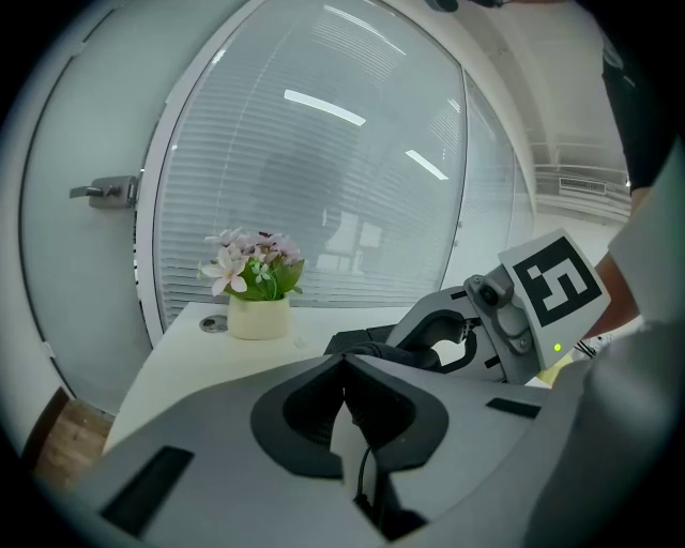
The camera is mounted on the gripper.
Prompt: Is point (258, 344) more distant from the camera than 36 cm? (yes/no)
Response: No.

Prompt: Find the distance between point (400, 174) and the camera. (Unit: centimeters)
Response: 48.5 cm.

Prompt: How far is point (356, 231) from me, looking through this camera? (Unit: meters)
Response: 0.483 m.

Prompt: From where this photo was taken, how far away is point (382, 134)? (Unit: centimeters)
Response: 41.8 cm.

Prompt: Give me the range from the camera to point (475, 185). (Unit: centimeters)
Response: 67.5 cm.

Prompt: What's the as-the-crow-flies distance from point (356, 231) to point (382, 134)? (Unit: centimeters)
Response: 34.0 cm.

